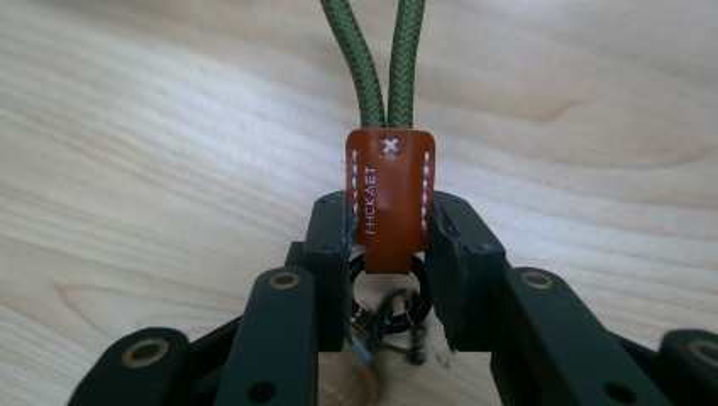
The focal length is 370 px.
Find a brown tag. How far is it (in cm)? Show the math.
Position in the image: (390, 153)
Edges: (391, 129), (391, 273)
Size in pixels = 273 - 129 = 144 px
Actual size ≈ 3.6 cm
Depth = focal length × actual size / size in pixels = 370 × 3.6 / 144 = 9.2 cm
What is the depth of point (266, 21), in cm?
14.9
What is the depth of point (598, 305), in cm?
12.3
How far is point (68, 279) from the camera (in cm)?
12.7
